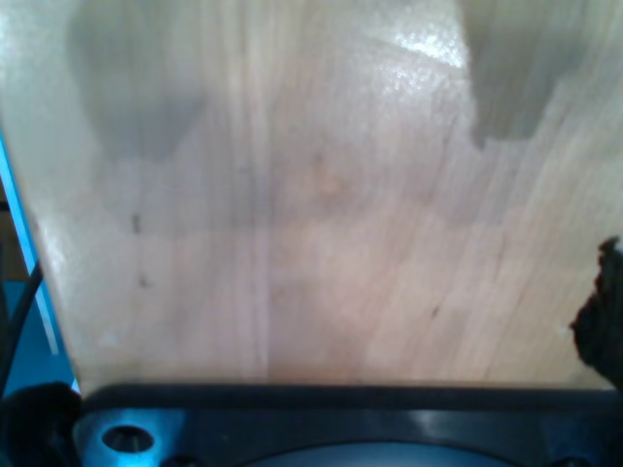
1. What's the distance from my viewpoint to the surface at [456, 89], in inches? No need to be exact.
Its depth is about 4in.
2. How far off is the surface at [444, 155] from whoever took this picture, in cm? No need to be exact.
10cm or so.
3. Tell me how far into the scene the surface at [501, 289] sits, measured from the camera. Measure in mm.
Estimated at 122mm.
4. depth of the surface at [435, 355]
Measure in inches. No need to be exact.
Roughly 5in from the viewpoint.
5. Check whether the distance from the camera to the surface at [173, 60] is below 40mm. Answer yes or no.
no
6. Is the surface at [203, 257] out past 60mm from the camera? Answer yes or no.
yes
